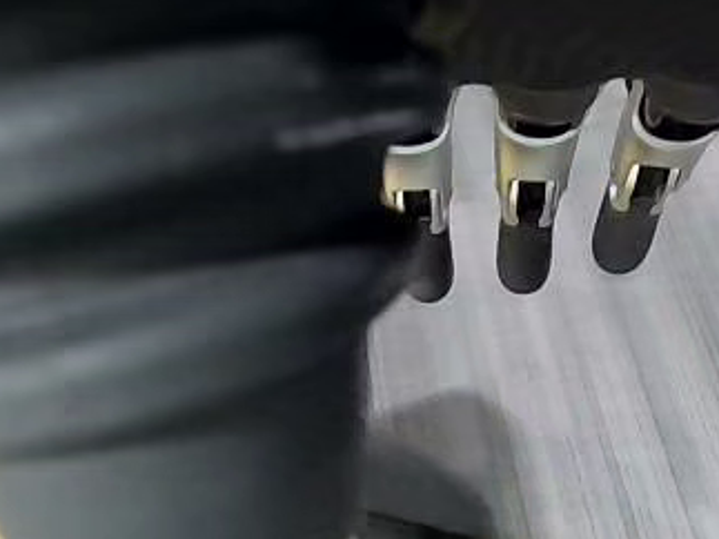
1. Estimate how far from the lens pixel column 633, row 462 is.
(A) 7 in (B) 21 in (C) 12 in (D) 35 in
B
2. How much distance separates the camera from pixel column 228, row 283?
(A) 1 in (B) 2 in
B
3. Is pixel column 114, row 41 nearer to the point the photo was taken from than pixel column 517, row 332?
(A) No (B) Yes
B
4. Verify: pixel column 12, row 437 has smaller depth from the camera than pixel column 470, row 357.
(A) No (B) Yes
B
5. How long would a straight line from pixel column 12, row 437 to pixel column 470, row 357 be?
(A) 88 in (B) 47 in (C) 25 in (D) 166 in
C
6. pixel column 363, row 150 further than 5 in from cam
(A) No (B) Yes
A
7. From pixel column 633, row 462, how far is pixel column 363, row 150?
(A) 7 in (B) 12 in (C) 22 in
C
